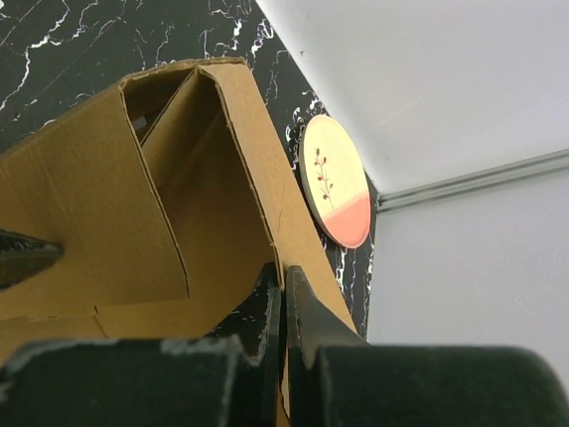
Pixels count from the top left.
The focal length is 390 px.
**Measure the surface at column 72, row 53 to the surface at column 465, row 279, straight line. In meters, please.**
~0.606 meters.

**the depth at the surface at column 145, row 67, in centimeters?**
~34.7 centimeters.

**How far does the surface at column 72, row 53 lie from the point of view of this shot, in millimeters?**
~291 millimeters.

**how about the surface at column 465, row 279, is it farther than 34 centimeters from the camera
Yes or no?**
Yes.

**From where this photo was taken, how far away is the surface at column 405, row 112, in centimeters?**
~66.5 centimeters.

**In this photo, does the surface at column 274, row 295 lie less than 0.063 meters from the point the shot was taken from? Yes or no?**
No.

